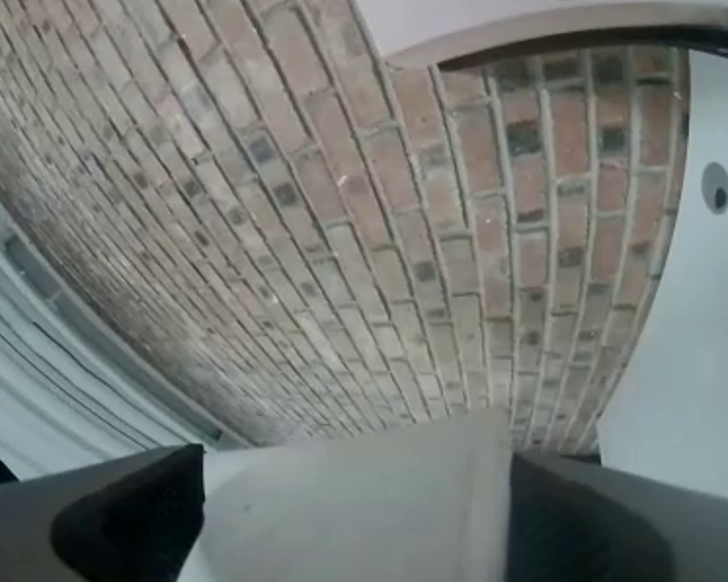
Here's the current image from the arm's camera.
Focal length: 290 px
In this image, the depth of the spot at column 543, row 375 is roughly 60.6cm.
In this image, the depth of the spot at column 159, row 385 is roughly 125.0cm.
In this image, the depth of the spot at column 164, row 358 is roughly 107.5cm.
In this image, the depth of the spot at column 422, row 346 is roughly 63.2cm.
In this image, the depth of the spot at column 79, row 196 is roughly 53.9cm.
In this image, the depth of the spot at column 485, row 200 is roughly 39.2cm.
